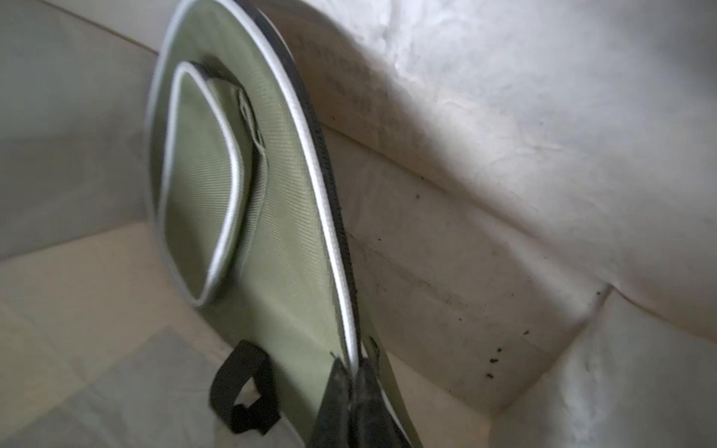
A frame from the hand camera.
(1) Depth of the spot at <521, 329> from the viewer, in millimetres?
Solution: 157 millimetres
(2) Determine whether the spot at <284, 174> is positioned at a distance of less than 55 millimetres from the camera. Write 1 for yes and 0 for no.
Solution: 0
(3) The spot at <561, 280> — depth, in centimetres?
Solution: 14.5 centimetres
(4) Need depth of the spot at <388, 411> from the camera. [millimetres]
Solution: 68 millimetres
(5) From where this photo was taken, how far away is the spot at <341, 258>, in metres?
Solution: 0.086 metres
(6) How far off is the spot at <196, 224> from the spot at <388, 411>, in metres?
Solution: 0.141 metres
